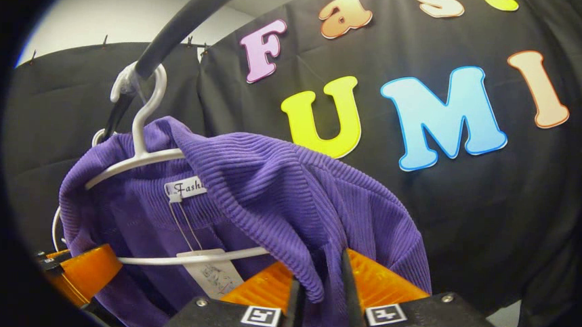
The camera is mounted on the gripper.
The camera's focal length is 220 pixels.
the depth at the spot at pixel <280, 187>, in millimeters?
135 millimeters.

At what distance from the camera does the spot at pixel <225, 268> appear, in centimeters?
15.2 centimeters.

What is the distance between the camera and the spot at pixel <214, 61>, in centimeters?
108.5 centimeters.

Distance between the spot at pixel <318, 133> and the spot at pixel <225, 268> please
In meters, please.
0.706 meters.

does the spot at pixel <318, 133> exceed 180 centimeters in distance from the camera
No.

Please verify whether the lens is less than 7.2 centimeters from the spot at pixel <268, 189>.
No.

